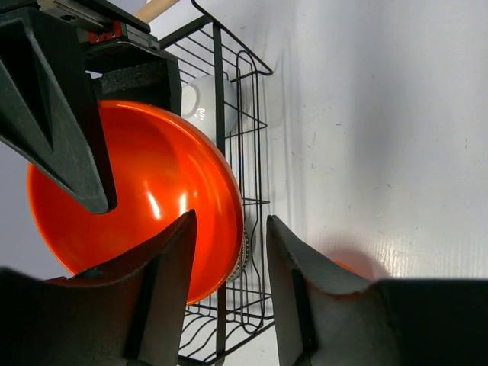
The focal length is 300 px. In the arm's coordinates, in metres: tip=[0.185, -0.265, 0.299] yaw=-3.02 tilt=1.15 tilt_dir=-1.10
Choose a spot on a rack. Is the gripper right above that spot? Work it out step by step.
Rack: at (239, 306)
Going straight down, the gripper lands at: (238, 220)
Offset right in the picture ≈ -0.212 m
Offset up in the picture ≈ -0.128 m
Picture right, in the arm's axes = (cos(yaw), sin(yaw)) = (cos(-3.02), sin(-3.02)) = (-0.993, -0.121)
Picture up, in the arm's axes = (-sin(yaw), cos(yaw)) = (0.121, -0.993)
Move = offset right × picture right + offset up × picture up = -0.212 × (-0.993, -0.121) + (-0.128) × (0.121, -0.993) = (0.195, 0.153) m
Target = tip + move = (0.185, -0.265) + (0.195, 0.153) = (0.380, -0.112) m
Distance to move = √(0.195² + 0.153²) = 0.248 m
Lined up (within 0.02 m)? 0.248 ≥ 0.02, so no
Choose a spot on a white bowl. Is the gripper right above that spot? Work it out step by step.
White bowl: at (197, 93)
Going straight down, the gripper lands at: (238, 220)
Offset right in the picture ≈ -0.230 m
Offset up in the picture ≈ 0.205 m
Picture right, in the arm's axes = (cos(yaw), sin(yaw)) = (cos(-3.02), sin(-3.02)) = (-0.993, -0.121)
Picture up, in the arm's axes = (-sin(yaw), cos(yaw)) = (0.121, -0.993)
Move = offset right × picture right + offset up × picture up = -0.230 × (-0.993, -0.121) + 0.205 × (0.121, -0.993) = (0.253, -0.176) m
Target = tip + move = (0.185, -0.265) + (0.253, -0.176) = (0.438, -0.441) m
Distance to move = √(0.253² + (-0.176)²) = 0.308 m
Lined up (within 0.02 m)? 0.308 ≥ 0.02, so no
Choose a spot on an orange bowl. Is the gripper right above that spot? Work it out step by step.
Orange bowl: at (170, 171)
Going straight down, the gripper lands at: (238, 220)
Offset right in the picture ≈ -0.049 m
Offset up in the picture ≈ 0.030 m
Picture right, in the arm's axes = (cos(yaw), sin(yaw)) = (cos(-3.02), sin(-3.02)) = (-0.993, -0.121)
Picture up, in the arm's axes = (-sin(yaw), cos(yaw)) = (0.121, -0.993)
Move = offset right × picture right + offset up × picture up = -0.049 × (-0.993, -0.121) + 0.030 × (0.121, -0.993) = (0.052, -0.024) m
Target = tip + move = (0.185, -0.265) + (0.052, -0.024) = (0.237, -0.289) m
Distance to move = √(0.052² + (-0.024)²) = 0.057 m
Lined up (within 0.02 m)? 0.057 ≥ 0.02, so no
